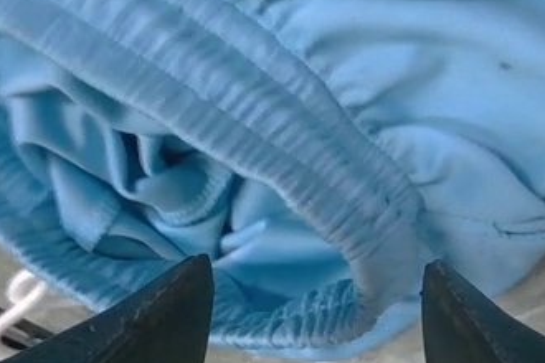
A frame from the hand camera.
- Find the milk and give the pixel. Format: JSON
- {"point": null}
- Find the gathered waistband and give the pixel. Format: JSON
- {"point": [341, 200]}
